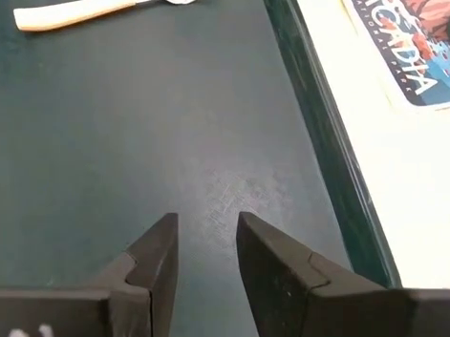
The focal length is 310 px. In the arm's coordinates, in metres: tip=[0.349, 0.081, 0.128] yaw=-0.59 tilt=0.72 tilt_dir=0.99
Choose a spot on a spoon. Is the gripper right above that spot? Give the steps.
Spoon: at (46, 18)
Going straight down, the gripper lands at: (195, 261)
Offset right in the picture ≈ -0.134 m
Offset up in the picture ≈ 0.215 m
Picture right, in the arm's axes = (cos(yaw), sin(yaw)) = (cos(-0.59), sin(-0.59)) = (0.831, -0.556)
Picture up, in the arm's axes = (-sin(yaw), cos(yaw)) = (0.556, 0.831)
Move = offset right · picture right + offset up · picture up = -0.134 · (0.831, -0.556) + 0.215 · (0.556, 0.831) = (0.008, 0.253) m
New position = tip + move = (0.349, 0.081) + (0.008, 0.253) = (0.357, 0.334) m
Length of the move = √(0.008² + 0.253²) = 0.253 m
Lined up (within 0.02 m)? 0.253 ≥ 0.02, so no
